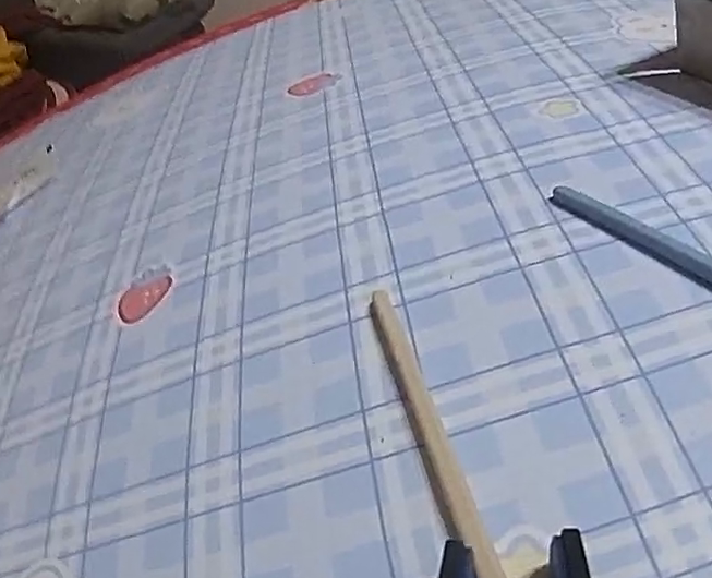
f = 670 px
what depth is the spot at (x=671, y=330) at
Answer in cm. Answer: Around 15.3 centimeters
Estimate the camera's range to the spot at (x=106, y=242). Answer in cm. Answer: Around 29.5 centimeters
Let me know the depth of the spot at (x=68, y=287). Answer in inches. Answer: Around 11.0 inches
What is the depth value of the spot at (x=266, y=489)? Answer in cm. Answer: Around 16.0 centimeters
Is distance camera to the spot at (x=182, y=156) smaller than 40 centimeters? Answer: Yep
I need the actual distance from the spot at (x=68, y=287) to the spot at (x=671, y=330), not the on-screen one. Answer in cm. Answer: Around 24.1 centimeters
